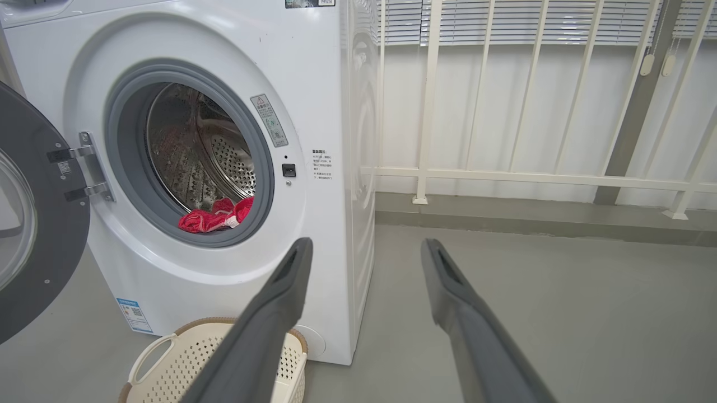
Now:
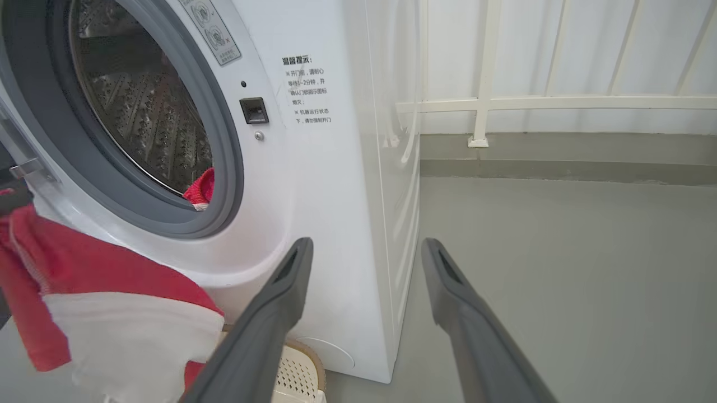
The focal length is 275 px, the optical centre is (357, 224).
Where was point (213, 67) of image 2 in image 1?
[270, 147]
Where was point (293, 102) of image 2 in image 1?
[314, 168]
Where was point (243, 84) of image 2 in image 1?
[285, 156]
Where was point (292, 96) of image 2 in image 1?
[314, 166]
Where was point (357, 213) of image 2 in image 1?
[339, 227]
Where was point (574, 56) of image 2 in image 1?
[485, 144]
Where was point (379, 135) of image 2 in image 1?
[352, 187]
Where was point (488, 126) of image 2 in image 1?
[427, 189]
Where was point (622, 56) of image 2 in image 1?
[515, 146]
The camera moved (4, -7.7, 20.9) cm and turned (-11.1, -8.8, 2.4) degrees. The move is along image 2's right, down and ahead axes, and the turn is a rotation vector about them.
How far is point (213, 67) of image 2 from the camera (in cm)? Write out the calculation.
In image 1: (270, 147)
Lens distortion: small
With the camera's turn undone = (270, 147) rotated by (11.1, 8.8, -2.4) degrees = (306, 93)
Disparity in x = 306 - 213 = 93 px
Pixels from centre = 306 - 357 = -51 px
Depth = (focal length * move right - pixels from centre * move ahead) / disparity = (275 * 4 - (-51) * 20.9) / 93 = (1100 - (-1065.9)) / 93 = 2165.9 / 93 = 23.3 cm
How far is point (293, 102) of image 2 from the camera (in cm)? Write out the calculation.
In image 1: (314, 168)
Lens distortion: small
With the camera's turn undone = (314, 168) rotated by (11.1, 8.8, -2.4) degrees = (352, 112)
Disparity in x = 352 - 293 = 59 px
Pixels from centre = 352 - 357 = -5 px
Depth = (focal length * move right - pixels from centre * move ahead) / disparity = (275 * 4 - (-5) * 20.9) / 59 = (1100 - (-104.5)) / 59 = 1204.5 / 59 = 20.4 cm
